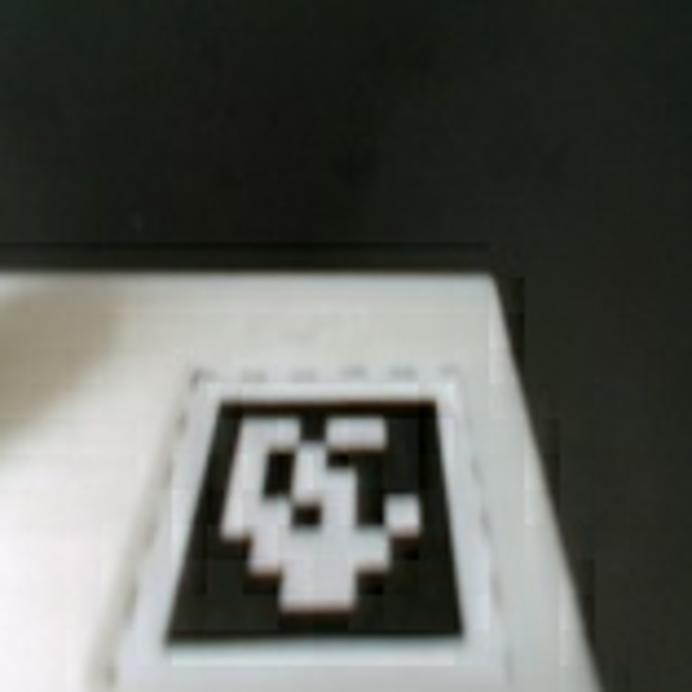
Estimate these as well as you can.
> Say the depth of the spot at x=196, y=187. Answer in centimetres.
12.6
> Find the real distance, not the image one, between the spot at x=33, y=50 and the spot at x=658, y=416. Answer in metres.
0.121
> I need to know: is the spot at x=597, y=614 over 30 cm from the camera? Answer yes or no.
No.
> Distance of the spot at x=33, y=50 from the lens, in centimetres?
12.2
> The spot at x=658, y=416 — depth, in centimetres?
13.4
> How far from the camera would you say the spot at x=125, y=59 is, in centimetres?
12.2
